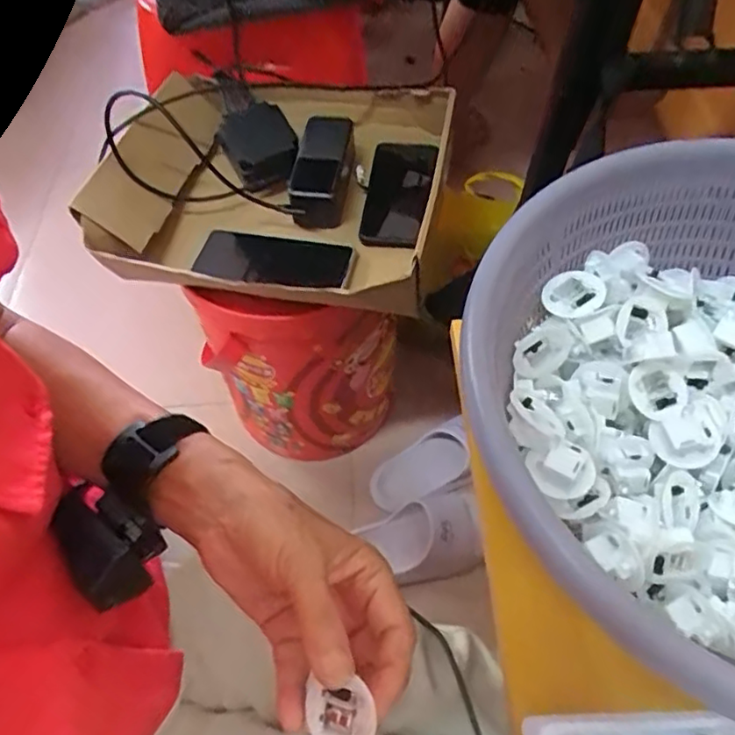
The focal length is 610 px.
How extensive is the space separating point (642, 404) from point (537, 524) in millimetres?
128

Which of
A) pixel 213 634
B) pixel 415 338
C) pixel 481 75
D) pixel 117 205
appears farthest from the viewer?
pixel 481 75

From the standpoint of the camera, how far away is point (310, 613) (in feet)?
0.855

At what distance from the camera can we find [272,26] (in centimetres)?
67.2

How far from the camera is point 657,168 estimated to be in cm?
33.7

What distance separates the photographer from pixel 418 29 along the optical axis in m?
1.222

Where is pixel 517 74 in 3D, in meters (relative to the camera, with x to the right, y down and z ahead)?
(0.266, -0.522, 1.088)

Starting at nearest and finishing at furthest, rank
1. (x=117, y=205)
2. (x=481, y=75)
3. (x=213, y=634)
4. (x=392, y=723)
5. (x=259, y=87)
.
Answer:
(x=213, y=634), (x=392, y=723), (x=117, y=205), (x=259, y=87), (x=481, y=75)

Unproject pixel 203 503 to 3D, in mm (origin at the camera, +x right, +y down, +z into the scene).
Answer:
(-81, 67, 304)

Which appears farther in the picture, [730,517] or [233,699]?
[233,699]

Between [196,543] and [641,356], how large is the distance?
0.812 ft

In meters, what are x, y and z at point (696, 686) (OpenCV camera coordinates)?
(0.110, 0.107, 0.204)

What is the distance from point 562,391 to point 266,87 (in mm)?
544

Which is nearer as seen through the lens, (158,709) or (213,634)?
(158,709)

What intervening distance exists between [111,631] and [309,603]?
0.139 metres

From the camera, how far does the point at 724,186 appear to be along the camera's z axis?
0.344 metres

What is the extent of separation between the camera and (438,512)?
79.7 centimetres

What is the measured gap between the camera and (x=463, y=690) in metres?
0.499

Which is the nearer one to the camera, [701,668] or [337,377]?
[701,668]

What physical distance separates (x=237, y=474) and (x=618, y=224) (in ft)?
0.832

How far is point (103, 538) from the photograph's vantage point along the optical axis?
316 mm

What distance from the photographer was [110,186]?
626mm

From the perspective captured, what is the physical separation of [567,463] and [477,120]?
1090 millimetres
